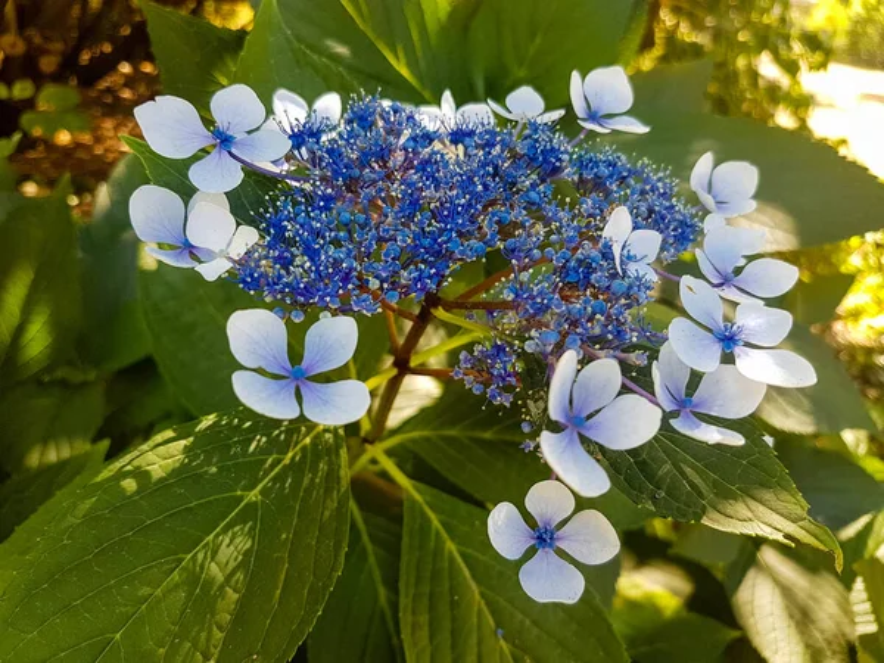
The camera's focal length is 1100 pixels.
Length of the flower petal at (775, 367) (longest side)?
About 0.020 meters
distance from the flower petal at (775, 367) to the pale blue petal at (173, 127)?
About 0.159 meters
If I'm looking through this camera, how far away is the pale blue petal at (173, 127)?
About 0.280 meters
